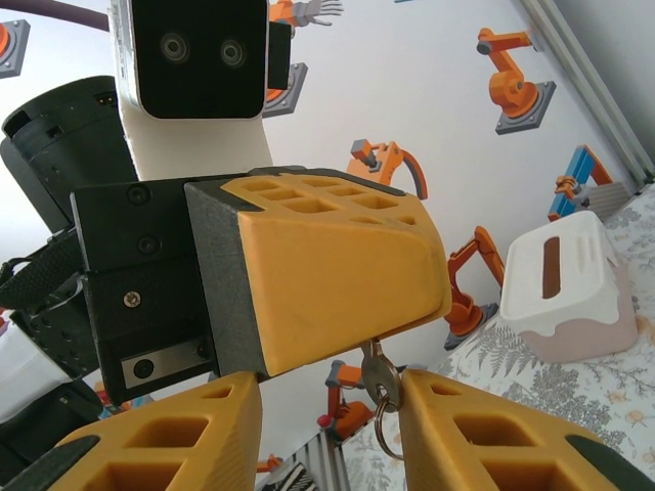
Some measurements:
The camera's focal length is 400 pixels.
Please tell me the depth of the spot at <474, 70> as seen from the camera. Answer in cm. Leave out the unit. 66.1
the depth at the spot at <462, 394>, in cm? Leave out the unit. 7.8
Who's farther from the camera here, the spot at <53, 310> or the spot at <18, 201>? spot at <18, 201>
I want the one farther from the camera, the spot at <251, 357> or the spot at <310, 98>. spot at <310, 98>
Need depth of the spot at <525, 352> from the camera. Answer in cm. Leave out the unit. 55.5
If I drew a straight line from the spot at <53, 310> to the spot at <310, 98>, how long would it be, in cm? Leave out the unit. 52.0
